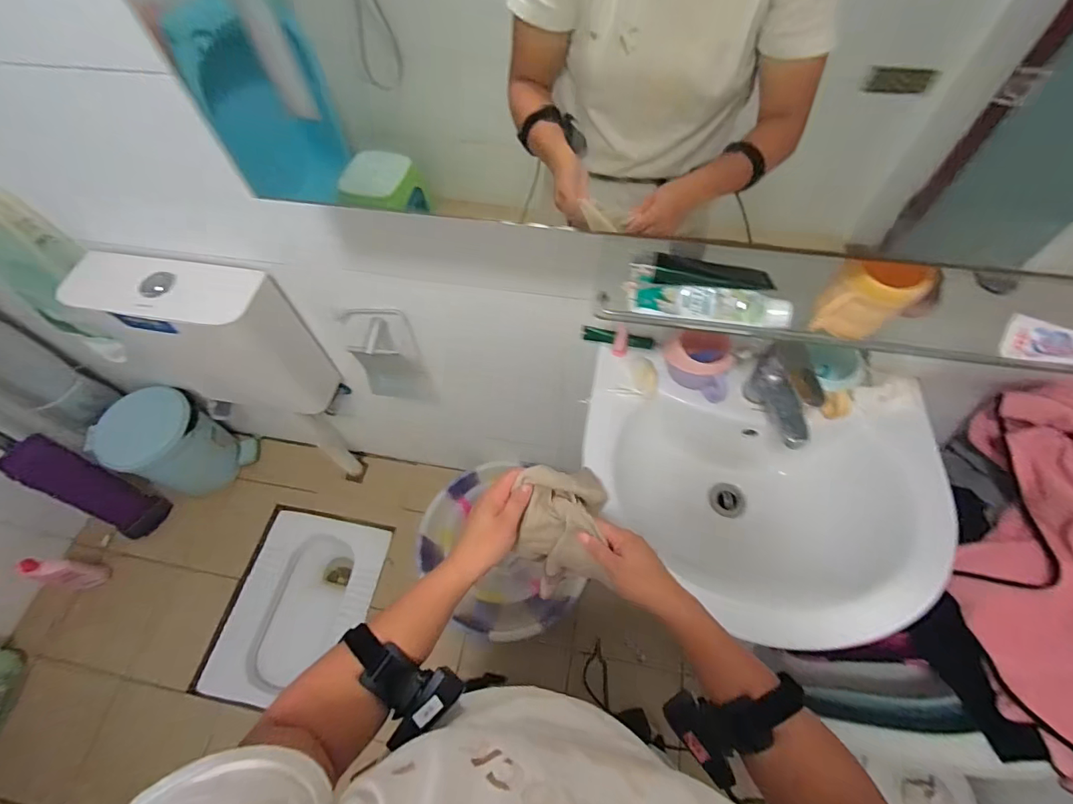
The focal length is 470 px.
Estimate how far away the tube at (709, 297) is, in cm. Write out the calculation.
Edges: (625, 284), (793, 312)
Actual size ≈ 20.5 cm
Size in the image = √((793 - 625)² + (312 - 284)²) = 170 px
Distance from the camera = focal length · actual size / size in the image = 470 · 20.5 / 170 = 56.7 cm
